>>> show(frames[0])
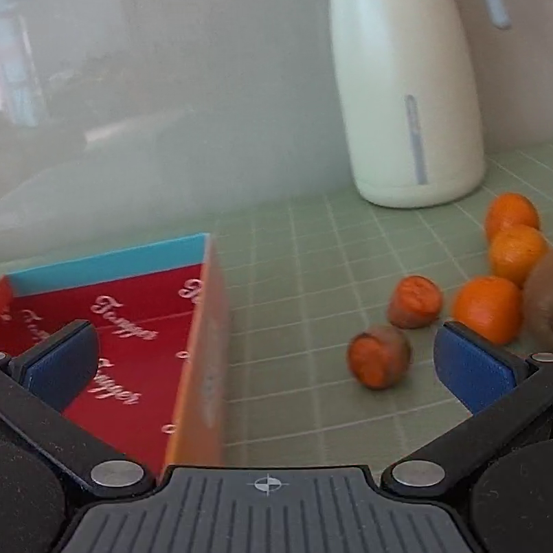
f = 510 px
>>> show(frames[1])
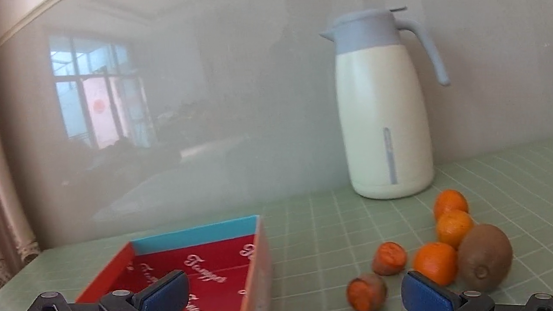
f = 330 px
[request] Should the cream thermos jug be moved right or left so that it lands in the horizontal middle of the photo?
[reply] left
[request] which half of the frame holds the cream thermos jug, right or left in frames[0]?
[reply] right
